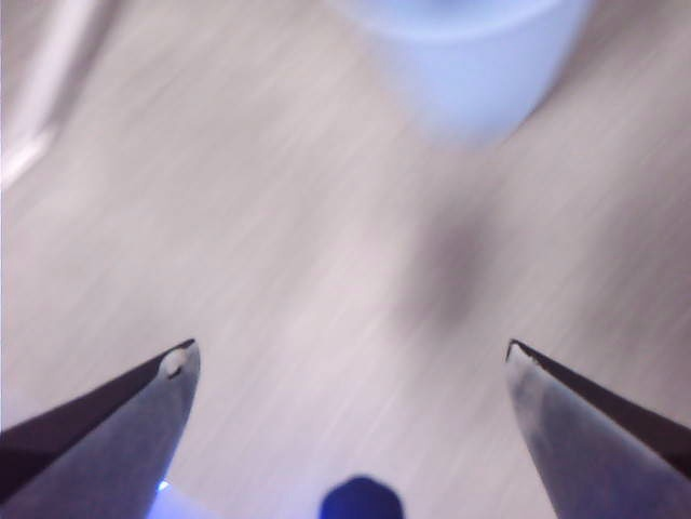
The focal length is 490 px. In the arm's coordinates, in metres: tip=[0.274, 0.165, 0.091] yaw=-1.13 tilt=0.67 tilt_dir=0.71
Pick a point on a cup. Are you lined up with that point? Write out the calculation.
Cup: at (475, 65)
Spot straight below the gripper: (390, 368)
Offset right in the picture ≈ 0.036 m
Offset up in the picture ≈ 0.071 m
Picture right, in the arm's axes = (cos(yaw), sin(yaw)) = (cos(-1.13), sin(-1.13)) = (0.427, -0.904)
Picture up, in the arm's axes = (-sin(yaw), cos(yaw)) = (0.904, 0.427)
Move = offset right · picture right + offset up · picture up = 0.036 · (0.427, -0.904) + 0.071 · (0.904, 0.427) = (0.080, -0.002) m
Target = tip + move = (0.274, 0.165) + (0.080, -0.002) = (0.354, 0.163) m
Length of the move = √(0.080² + (-0.002)²) = 0.080 m
Lined up (within 0.02 m)? 0.080 ≥ 0.02, so no
